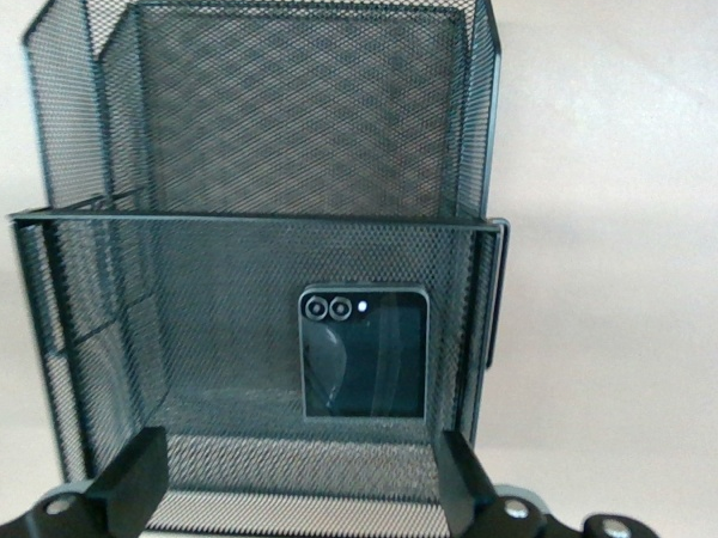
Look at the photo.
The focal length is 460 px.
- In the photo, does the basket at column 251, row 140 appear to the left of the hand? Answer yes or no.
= yes
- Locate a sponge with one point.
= can't see any sponge
